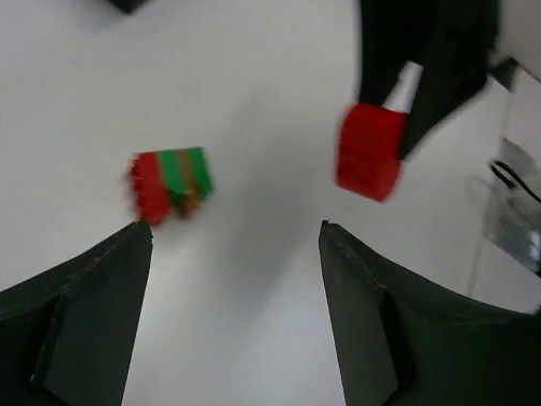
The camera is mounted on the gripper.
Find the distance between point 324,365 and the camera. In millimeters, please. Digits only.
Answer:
425
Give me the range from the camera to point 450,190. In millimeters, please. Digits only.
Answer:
594
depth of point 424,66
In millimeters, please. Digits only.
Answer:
255
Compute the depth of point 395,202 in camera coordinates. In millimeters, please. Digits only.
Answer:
542
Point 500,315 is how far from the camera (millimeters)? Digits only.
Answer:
68
